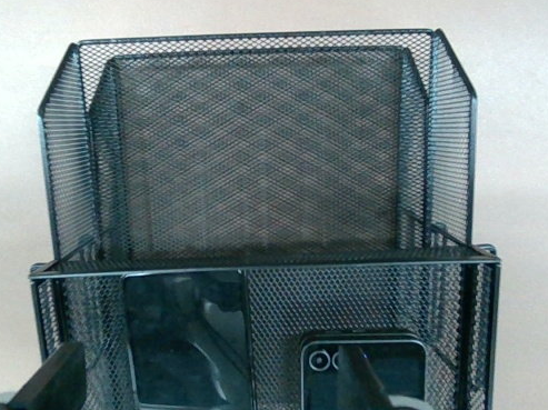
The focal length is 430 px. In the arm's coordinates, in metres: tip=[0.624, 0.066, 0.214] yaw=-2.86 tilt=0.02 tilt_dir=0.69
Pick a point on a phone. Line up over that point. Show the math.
Phone: pixel (395, 353)
Going straight down, the gripper lands at: (226, 287)
Offset right in the image ≈ 0.094 m
Offset up in the image ≈ -0.038 m
Image right, in the arm's axes = (cos(yaw), sin(yaw)) = (cos(-2.86), sin(-2.86)) = (-0.961, -0.278)
Image up, in the arm's axes = (-sin(yaw), cos(yaw)) = (0.278, -0.961)
Move = offset right × image right + offset up × image up = 0.094 × (-0.961, -0.278) + (-0.038) × (0.278, -0.961) = (-0.101, 0.010) m
New position = tip + move = (0.624, 0.066) + (-0.101, 0.010) = (0.523, 0.076) m
Distance to move = √((-0.101)² + 0.010²) = 0.101 m
Lined up to begin with (within 0.02 m)? 0.101 ≥ 0.02, so no
